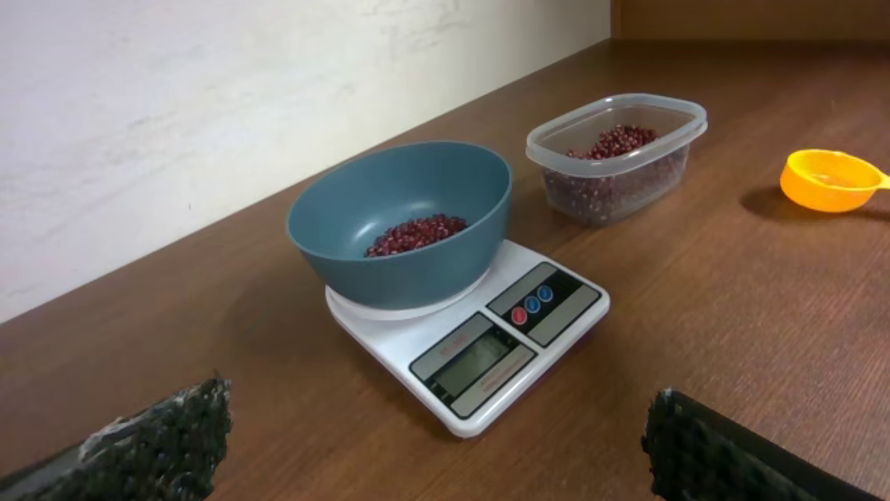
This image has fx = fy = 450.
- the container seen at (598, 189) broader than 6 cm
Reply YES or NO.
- YES
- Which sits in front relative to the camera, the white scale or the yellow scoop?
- The white scale
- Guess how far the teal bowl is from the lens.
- Approx. 41.0 cm
